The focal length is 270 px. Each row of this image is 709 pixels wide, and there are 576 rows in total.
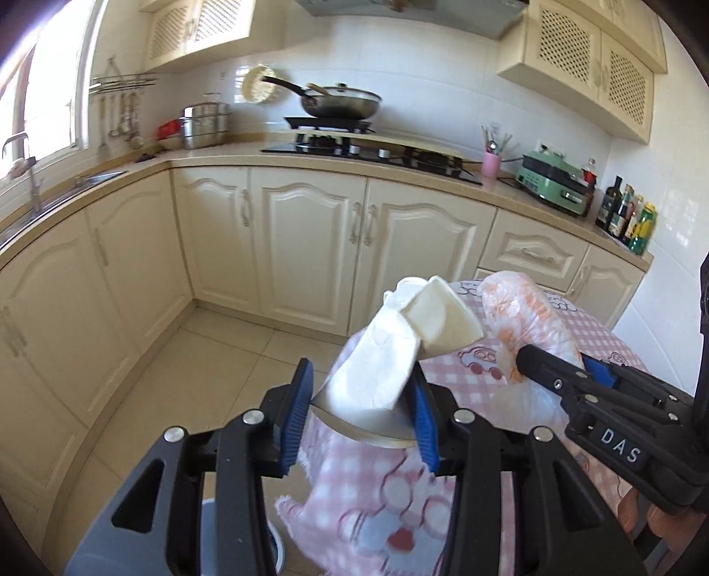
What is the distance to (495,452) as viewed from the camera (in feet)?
0.198

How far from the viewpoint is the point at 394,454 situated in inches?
7.63

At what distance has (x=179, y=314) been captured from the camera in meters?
1.153

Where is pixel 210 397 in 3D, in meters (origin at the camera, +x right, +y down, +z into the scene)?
(-0.581, 0.402, 0.917)

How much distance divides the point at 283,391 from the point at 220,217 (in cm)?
104.7

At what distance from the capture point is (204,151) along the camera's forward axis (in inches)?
36.82

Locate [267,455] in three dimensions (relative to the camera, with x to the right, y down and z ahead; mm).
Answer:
(-25, 45, 65)

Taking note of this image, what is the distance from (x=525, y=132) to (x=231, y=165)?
1.337 metres

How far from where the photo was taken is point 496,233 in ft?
2.571

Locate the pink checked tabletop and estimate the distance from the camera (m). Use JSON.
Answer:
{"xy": [469, 367], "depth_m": 0.280}

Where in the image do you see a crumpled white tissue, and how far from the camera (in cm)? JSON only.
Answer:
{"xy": [399, 341], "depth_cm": 11.1}

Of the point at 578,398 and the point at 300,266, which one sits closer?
the point at 578,398

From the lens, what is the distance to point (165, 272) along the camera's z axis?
0.989 metres

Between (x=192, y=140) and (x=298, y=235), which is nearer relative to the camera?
(x=298, y=235)

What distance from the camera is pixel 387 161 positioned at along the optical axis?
809mm

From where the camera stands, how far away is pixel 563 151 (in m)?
0.963

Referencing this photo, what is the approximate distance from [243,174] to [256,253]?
31.8 cm

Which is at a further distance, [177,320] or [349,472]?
[177,320]

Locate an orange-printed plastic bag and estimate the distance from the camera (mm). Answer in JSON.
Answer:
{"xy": [527, 319], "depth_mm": 148}

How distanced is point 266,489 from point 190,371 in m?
0.608
